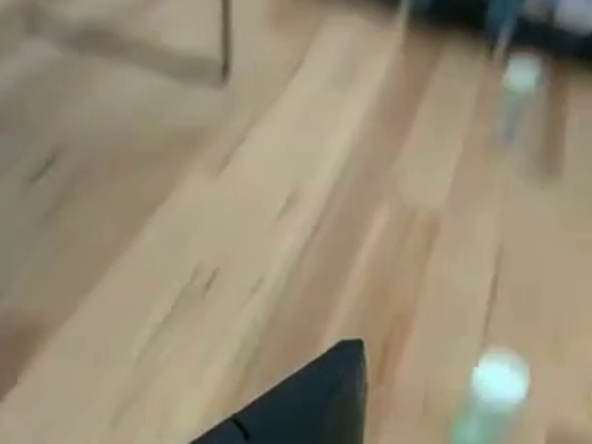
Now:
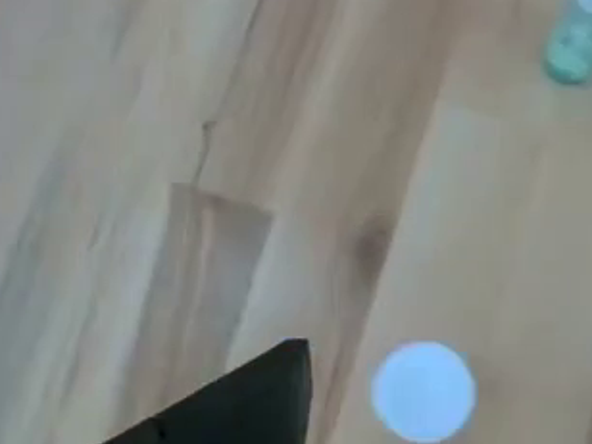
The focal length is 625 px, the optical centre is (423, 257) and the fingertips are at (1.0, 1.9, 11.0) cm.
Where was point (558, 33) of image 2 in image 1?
[456, 425]
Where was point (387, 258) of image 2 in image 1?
out of view
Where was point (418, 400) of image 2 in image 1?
out of view
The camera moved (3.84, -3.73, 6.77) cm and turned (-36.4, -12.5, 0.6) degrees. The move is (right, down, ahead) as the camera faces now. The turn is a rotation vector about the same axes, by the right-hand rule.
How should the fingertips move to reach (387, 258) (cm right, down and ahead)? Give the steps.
Match in image 1: out of view, so can't triangulate
Estimated depth ≈ 23.0 cm
Right of the camera = (x − centre x) × depth ÷ focal length = (387 − 423) × 23.0 ÷ 625 = -1.3 cm
Down from the camera = (y − centre y) × depth ÷ focal length = (258 − 257) × 23.0 ÷ 625 = 0.0 cm
Offset = (right, down, depth) − fingertips = (-1.3, 0.0, 23.0) − (1.0, 1.9, 11.0) = (-2.3, -1.9, 12.0) cm
Between the fingers? no
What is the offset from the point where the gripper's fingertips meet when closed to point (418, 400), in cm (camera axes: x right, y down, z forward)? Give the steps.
Match in image 1: out of view, so can't triangulate
Estimated depth ≈ 16.3 cm
Right of the camera = (x − centre x) × depth ÷ focal length = (418 − 423) × 16.3 ÷ 625 = -0.1 cm
Down from the camera = (y − centre y) × depth ÷ focal length = (400 − 257) × 16.3 ÷ 625 = 3.7 cm
Offset = (right, down, depth) − fingertips = (-0.1, 3.7, 16.3) − (1.0, 1.9, 11.0) = (-1.1, 1.8, 5.3) cm
Between the fingers? no
